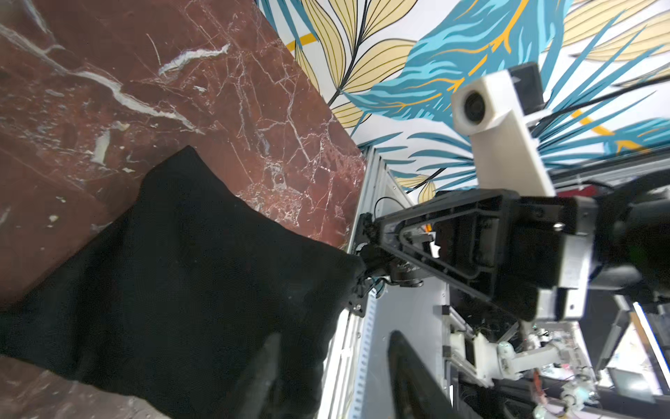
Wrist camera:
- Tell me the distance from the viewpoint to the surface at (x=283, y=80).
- 43.7 cm
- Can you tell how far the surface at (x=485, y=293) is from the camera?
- 14.6 cm
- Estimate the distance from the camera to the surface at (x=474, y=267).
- 14.9 cm
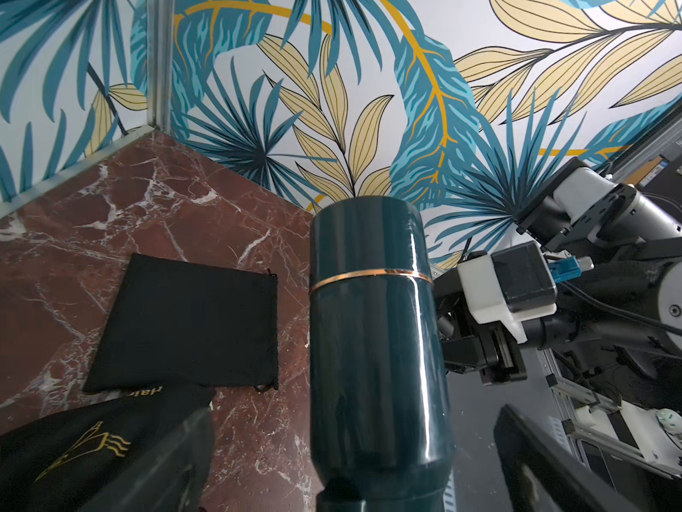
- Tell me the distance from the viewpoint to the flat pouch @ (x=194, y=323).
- 48.7 cm
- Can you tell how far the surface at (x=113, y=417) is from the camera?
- 30.3 cm
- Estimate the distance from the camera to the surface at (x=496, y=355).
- 21.5 cm
